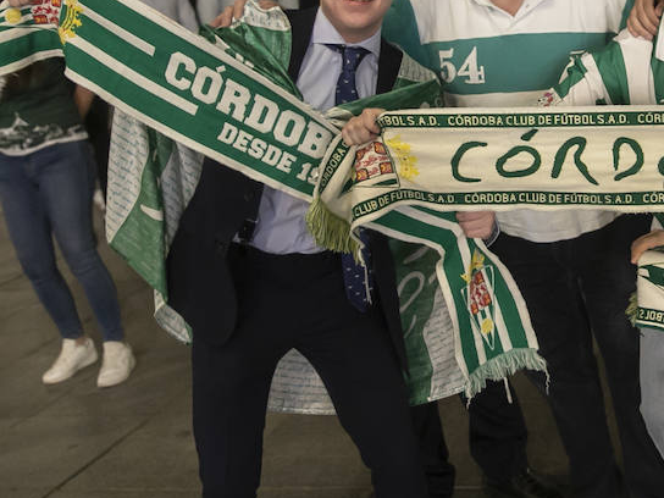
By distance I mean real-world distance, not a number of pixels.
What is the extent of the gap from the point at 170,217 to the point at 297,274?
385 millimetres

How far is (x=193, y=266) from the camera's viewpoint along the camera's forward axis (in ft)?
10.3

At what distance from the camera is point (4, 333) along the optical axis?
704 cm

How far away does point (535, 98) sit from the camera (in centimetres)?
330

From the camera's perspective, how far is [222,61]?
3.11 m

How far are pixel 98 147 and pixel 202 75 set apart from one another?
16.3 ft

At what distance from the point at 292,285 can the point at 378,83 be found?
600mm

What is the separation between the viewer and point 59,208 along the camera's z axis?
566 cm

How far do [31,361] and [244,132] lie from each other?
147 inches

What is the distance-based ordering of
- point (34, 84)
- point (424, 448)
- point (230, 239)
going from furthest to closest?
point (34, 84), point (424, 448), point (230, 239)

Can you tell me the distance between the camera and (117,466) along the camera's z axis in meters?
4.90

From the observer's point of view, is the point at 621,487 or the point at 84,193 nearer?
the point at 621,487

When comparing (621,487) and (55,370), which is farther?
(55,370)

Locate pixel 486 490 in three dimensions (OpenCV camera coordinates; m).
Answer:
(0.53, 0.82, 4.00)

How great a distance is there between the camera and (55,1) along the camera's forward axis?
3244 mm

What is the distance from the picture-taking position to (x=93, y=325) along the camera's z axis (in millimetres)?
6885

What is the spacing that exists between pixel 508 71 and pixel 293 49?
2.09ft

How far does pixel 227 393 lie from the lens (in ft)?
10.3

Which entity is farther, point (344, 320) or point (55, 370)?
point (55, 370)

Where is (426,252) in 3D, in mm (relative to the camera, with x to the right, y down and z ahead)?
(283, 9, 3455)

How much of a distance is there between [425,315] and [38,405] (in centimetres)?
288

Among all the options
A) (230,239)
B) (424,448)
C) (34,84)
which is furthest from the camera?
(34,84)

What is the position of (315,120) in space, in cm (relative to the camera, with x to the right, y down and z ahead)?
(-4, -35, 311)
